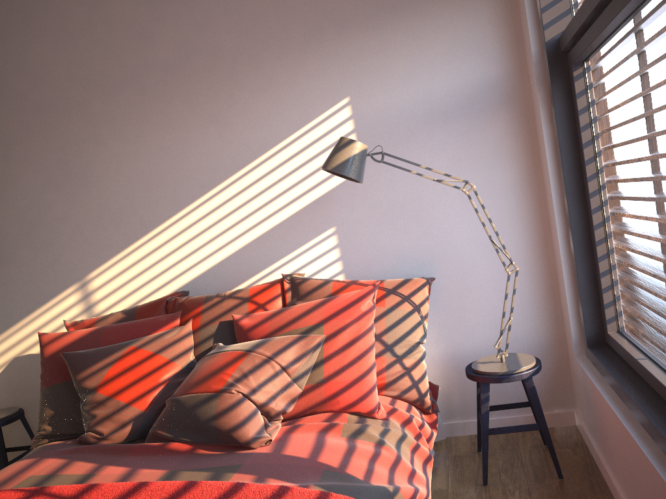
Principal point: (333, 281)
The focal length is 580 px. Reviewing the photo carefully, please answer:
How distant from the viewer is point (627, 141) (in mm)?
1995

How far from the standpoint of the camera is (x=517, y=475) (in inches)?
101

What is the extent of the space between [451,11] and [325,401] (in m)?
1.96

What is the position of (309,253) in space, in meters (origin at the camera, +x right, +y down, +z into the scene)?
(-0.13, -0.15, 3.13)

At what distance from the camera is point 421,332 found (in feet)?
9.02

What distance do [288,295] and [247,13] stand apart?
1.48 metres

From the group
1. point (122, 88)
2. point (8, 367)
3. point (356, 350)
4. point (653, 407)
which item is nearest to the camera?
point (653, 407)

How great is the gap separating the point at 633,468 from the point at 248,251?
6.91 feet

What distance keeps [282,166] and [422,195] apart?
76 cm

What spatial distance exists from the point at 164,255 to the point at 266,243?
2.02ft

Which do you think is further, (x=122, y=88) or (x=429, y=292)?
(x=122, y=88)

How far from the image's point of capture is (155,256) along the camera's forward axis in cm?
332

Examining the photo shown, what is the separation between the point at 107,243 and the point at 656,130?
2828mm

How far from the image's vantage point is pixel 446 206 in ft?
9.66

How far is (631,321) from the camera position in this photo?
2325 mm

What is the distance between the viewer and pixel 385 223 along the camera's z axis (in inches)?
119

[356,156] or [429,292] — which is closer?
[356,156]

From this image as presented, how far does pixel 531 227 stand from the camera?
113 inches

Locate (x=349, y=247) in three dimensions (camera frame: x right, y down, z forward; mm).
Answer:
(89, -178, 3080)

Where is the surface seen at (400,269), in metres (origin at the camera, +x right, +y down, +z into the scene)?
(0.36, -0.06, 3.04)

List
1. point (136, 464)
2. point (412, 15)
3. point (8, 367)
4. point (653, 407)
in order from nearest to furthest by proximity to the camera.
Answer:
point (653, 407), point (136, 464), point (412, 15), point (8, 367)

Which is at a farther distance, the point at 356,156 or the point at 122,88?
the point at 122,88

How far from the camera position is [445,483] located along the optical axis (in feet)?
8.58
